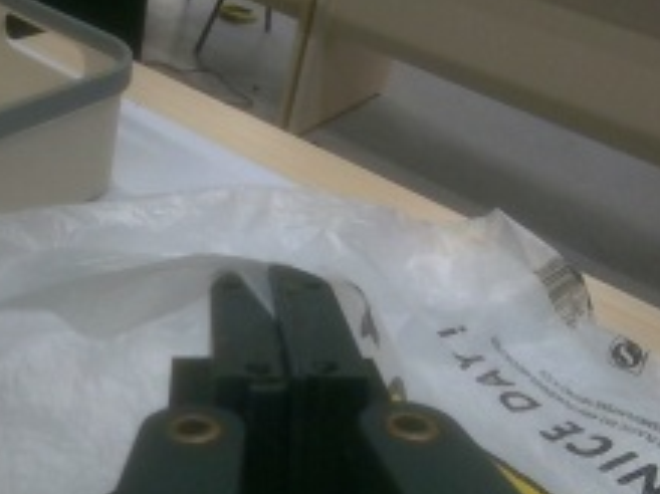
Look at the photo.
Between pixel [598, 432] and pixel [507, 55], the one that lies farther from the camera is pixel [507, 55].
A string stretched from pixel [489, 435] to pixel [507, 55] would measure 138.5 cm.
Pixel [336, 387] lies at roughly 8.0 cm from the camera.
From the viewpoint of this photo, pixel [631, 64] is 146.1 cm away.
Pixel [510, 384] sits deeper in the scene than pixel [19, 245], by 6.0 cm.
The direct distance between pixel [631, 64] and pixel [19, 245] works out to 144.2 cm.
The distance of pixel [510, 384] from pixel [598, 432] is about 4.4 cm.
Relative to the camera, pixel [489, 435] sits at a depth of 30.5 cm.
